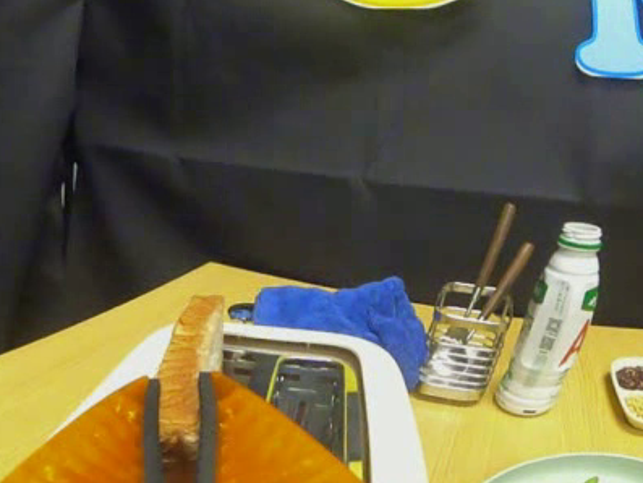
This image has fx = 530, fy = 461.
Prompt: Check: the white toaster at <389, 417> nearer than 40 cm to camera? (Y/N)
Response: Y

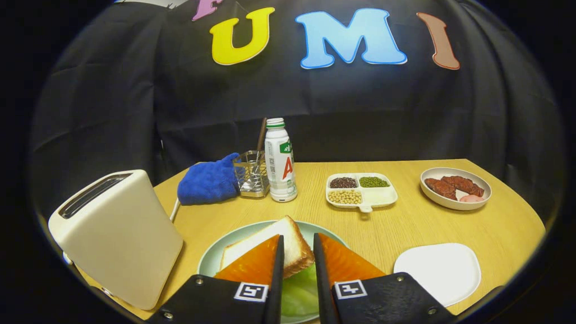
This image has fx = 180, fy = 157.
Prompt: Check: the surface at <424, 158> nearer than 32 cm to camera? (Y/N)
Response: N

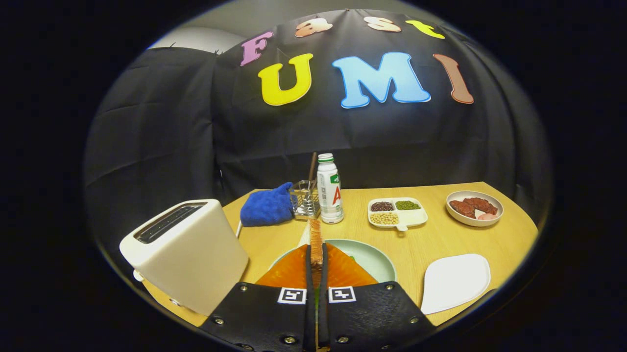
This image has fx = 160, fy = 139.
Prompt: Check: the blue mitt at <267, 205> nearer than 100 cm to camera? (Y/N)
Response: Y

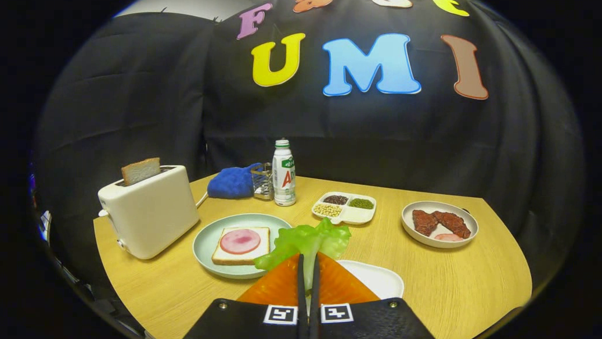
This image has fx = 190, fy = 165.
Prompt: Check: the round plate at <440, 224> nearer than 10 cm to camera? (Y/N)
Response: N

